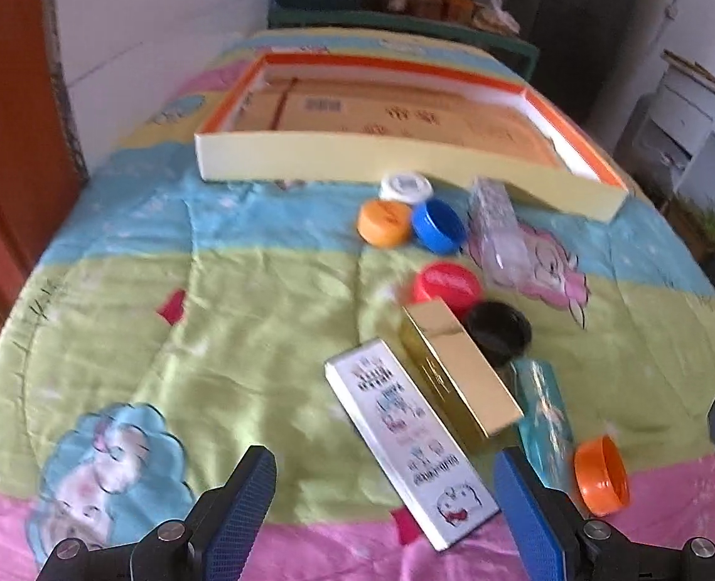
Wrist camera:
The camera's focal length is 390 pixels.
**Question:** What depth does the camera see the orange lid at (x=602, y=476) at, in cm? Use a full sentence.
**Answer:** Measured from the camera, the orange lid at (x=602, y=476) is 10 centimetres away.

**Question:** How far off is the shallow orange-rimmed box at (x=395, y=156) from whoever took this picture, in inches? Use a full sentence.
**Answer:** From the lens, the shallow orange-rimmed box at (x=395, y=156) is about 9 inches away.

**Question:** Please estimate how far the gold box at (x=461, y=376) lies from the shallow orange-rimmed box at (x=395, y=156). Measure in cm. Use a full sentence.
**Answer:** Between the gold box at (x=461, y=376) and the shallow orange-rimmed box at (x=395, y=156), the distance is 15 centimetres.

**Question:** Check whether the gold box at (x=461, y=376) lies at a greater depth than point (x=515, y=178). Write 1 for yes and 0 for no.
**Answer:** 0

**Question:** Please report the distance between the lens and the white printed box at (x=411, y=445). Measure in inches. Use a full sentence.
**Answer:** In camera coordinates, the white printed box at (x=411, y=445) has a depth of 5 inches.

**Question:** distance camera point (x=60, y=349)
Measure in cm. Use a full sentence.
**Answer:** From where the picture was taken, point (x=60, y=349) is about 14 centimetres away.

